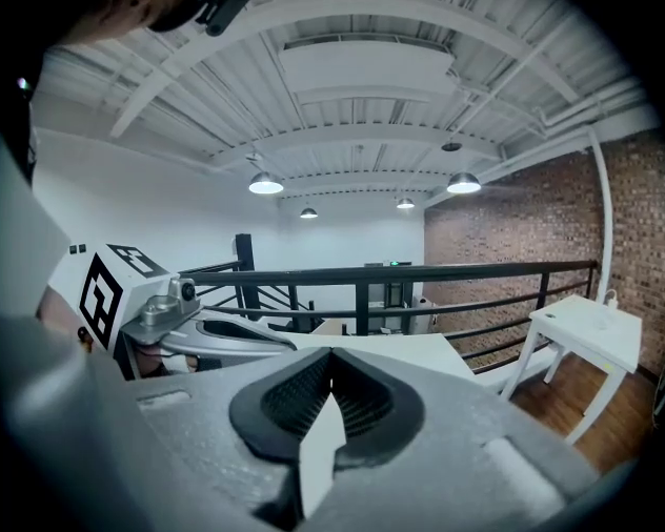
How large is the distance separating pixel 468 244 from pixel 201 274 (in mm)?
4992

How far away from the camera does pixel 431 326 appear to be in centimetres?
508.0

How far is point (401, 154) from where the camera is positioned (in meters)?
2.89

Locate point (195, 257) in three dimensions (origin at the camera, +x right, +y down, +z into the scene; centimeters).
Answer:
(-272.8, -19.4, 261.1)

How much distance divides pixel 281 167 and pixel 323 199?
2.54 metres

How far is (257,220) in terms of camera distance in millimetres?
4592

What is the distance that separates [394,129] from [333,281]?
2700mm

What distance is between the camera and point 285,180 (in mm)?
4178

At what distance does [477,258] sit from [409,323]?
13.377 feet

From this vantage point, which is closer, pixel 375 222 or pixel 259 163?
pixel 259 163

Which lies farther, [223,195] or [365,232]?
[365,232]

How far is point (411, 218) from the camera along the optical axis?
5.64m

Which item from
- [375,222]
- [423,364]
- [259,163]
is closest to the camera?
[423,364]

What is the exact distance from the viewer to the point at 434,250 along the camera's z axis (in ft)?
16.85

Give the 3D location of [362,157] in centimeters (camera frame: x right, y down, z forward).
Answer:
(66.0, -242.8, 314.0)

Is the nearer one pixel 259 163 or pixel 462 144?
pixel 462 144

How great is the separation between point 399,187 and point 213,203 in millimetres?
5511

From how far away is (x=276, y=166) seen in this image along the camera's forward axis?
10.949 ft

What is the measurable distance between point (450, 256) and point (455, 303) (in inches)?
55.37

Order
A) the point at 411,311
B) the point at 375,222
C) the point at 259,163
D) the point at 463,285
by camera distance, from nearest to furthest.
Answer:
1. the point at 411,311
2. the point at 259,163
3. the point at 463,285
4. the point at 375,222

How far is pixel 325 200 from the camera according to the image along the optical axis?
228.24 inches

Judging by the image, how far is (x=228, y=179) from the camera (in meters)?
3.22

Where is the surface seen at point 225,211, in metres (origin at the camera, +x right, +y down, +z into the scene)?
(-2.536, -1.301, 3.303)
